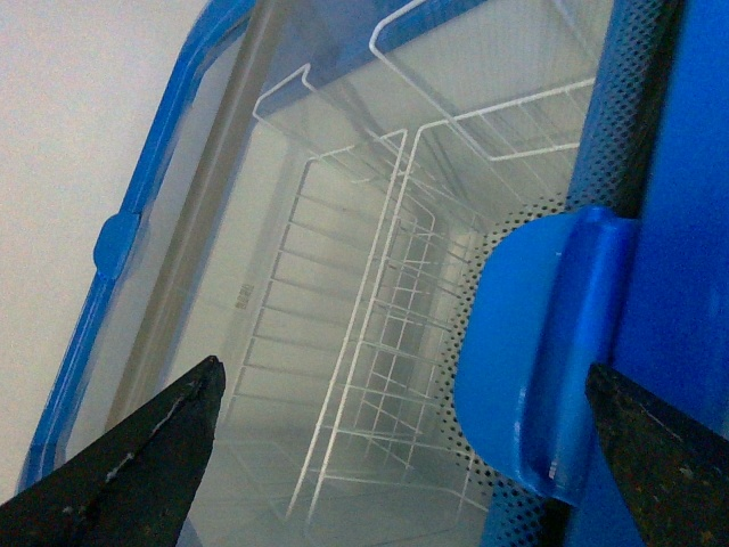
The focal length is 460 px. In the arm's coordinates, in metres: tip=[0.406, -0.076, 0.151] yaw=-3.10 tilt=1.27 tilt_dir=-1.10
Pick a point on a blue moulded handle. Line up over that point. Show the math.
Blue moulded handle: at (534, 352)
Where the gripper would land: (493, 400)
Offset right in the picture ≈ 0.013 m
Offset up in the picture ≈ 0.009 m
Picture right, in the arm's axes = (cos(yaw), sin(yaw)) = (cos(-3.10), sin(-3.10)) = (-0.999, -0.042)
Picture up, in the arm's axes = (-sin(yaw), cos(yaw)) = (0.042, -0.999)
Move = offset right × picture right + offset up × picture up = 0.013 × (-0.999, -0.042) + 0.009 × (0.042, -0.999) = (-0.013, -0.010) m
Target = tip + move = (0.406, -0.076) + (-0.013, -0.010) = (0.393, -0.086) m
Length of the move = √((-0.013)² + (-0.010)²) = 0.016 m
Lined up to begin with (within 0.02 m)? 0.016 < 0.02, so yes
